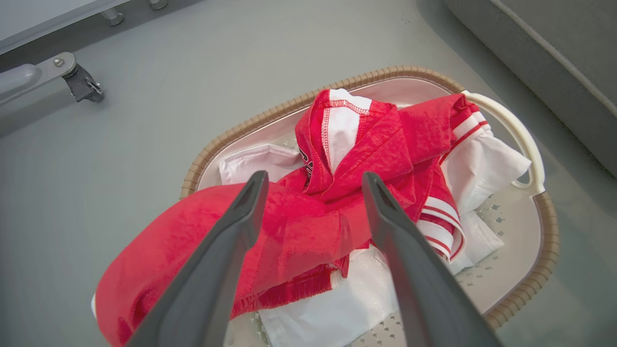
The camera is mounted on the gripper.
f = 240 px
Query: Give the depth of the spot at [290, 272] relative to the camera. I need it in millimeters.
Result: I'd say 163 mm.
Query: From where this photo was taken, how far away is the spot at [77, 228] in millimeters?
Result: About 337 mm.
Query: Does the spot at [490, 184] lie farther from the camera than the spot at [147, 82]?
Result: No
